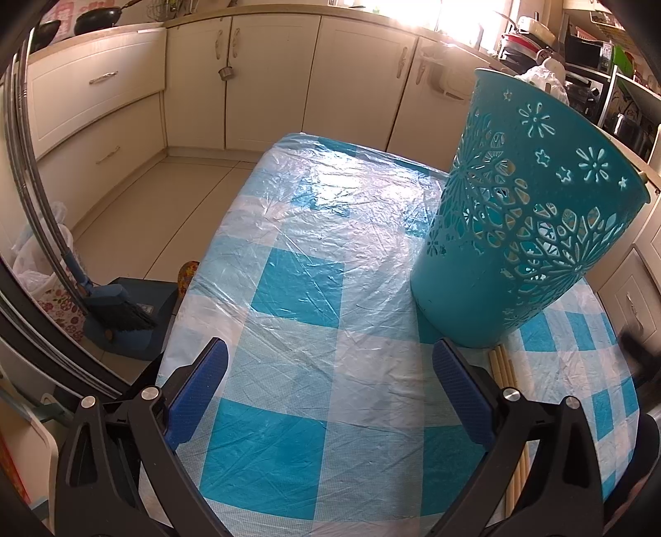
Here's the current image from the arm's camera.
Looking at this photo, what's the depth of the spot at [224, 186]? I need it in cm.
96.8 cm.
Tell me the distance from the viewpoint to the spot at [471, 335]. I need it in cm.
14.6 cm.
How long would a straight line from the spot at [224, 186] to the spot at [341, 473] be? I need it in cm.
107.4 cm.
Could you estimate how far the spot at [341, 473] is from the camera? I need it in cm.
9.3 cm.
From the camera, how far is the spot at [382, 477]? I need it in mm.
93 mm.
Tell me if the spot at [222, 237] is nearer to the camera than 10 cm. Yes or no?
No.
